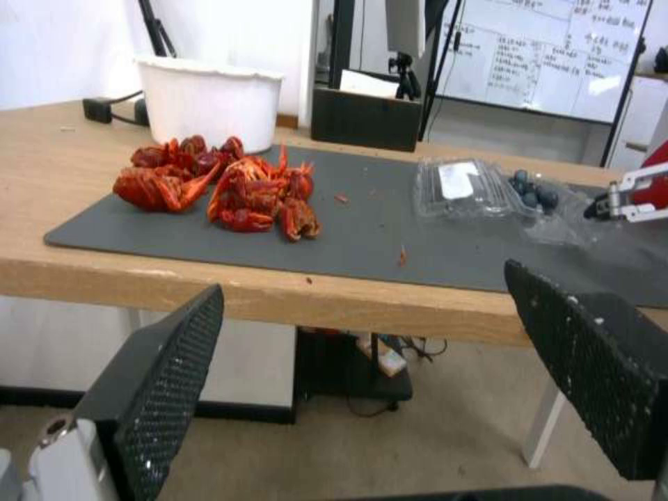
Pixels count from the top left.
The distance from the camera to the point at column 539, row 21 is 243.0 cm.
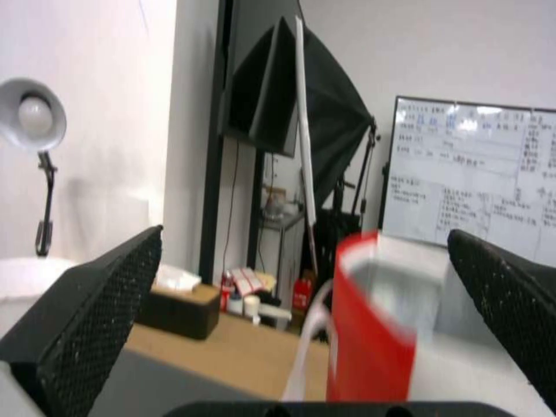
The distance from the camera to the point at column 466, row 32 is 236.3 cm.
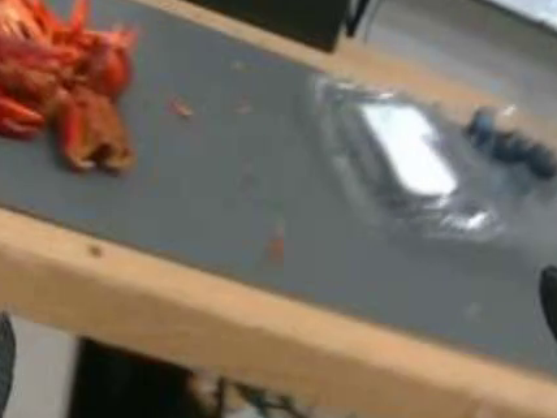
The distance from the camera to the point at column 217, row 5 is 71.8 cm.
